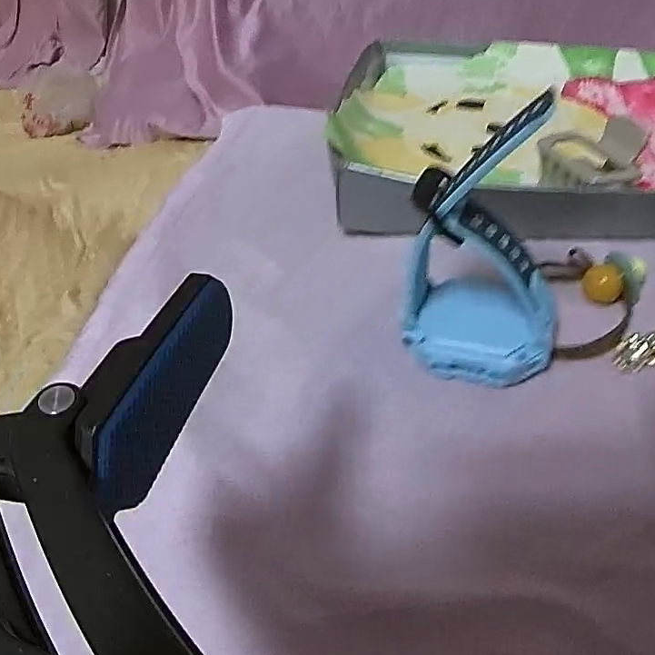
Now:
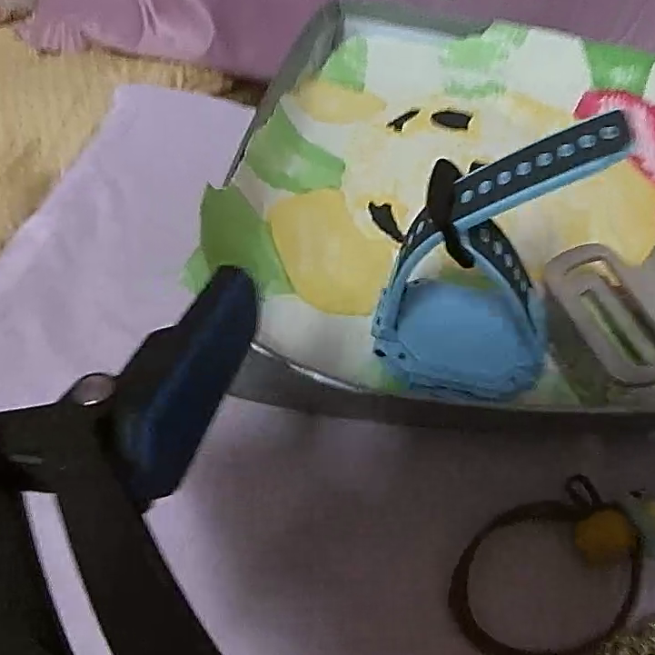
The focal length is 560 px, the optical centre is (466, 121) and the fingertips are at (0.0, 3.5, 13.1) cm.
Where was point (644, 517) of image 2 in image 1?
[629, 270]
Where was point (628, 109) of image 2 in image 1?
[599, 88]
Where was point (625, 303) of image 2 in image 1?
[594, 149]
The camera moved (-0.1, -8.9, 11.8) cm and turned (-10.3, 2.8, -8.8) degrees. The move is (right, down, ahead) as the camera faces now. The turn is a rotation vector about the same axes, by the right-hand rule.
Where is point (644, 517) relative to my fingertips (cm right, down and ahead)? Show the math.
In image 1: (629, 270)
Lens distortion: too large to triangulate
Depth ≈ 12.9 cm
Right of the camera ≈ 5.3 cm
Down from the camera ≈ 11.7 cm
From the fingertips = (right, down, depth) − fingertips = (5.3, 11.7, 12.9) − (0.0, 3.5, 13.1) = (5.3, 8.2, -0.2) cm
Would closing now pinch that exact spot? no
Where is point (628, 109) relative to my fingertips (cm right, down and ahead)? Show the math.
In image 1: (599, 88)
Lens distortion: small
Corrected for the turn = (599, 88) rotated by (10.3, -2.8, 8.8) degrees = (585, 5)
Disparity in y = 5 − 109 = -104 px
Pixels from centre = 5 − 121 = -116 px
Depth = (focal length × move down − pixels from centre × move ahead) / disparity = (560 × (-8.9) − (-116) × 11.8) / (-104) = (-4984 − (-1368.8)) / (-104) = -3615.2 / (-104) = 34.8 cm
Right of the camera ≈ 10.3 cm
Down from the camera ≈ -0.8 cm
From the fingertips = (right, down, depth) − fingertips = (10.3, -0.8, 34.8) − (0.0, 3.5, 13.1) = (10.3, -4.3, 21.7) cm
Would closing now pinch that exact spot? no
